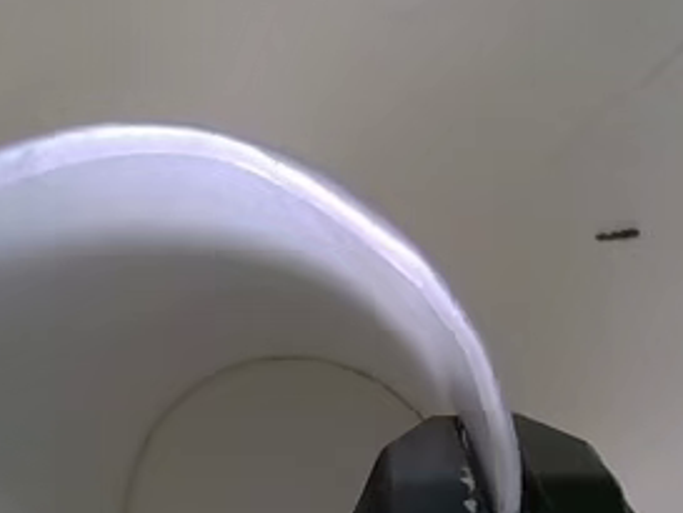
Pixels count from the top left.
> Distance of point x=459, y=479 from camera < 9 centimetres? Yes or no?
Yes
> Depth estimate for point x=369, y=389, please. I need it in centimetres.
That's 14 centimetres.
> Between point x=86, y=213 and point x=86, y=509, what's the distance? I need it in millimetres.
I'd say 60 millimetres.
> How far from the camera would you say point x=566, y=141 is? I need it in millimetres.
Somewhere near 159 millimetres.
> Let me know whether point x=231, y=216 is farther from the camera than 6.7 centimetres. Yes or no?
Yes
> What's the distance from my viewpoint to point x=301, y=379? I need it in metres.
I'd say 0.14 metres.
